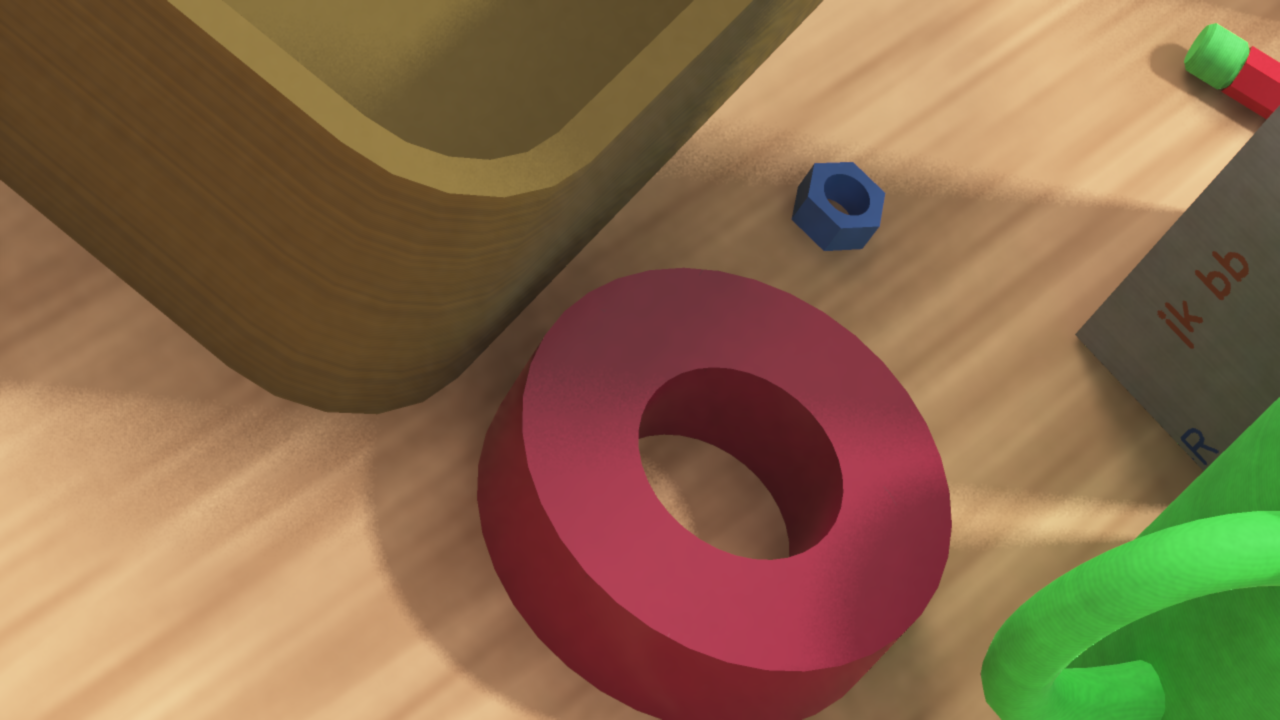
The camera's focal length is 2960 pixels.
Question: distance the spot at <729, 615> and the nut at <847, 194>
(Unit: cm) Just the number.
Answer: 10.1

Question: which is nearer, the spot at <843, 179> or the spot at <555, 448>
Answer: spot at <555, 448>

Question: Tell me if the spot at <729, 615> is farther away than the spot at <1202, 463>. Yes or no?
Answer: No.

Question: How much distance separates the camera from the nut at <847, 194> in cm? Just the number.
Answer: 48.3

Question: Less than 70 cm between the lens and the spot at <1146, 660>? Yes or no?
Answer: Yes.

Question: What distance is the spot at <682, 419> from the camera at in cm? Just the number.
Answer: 44.2

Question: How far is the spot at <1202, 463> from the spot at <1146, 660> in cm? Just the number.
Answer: 6.4

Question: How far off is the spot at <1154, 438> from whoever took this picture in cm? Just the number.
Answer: 48.4

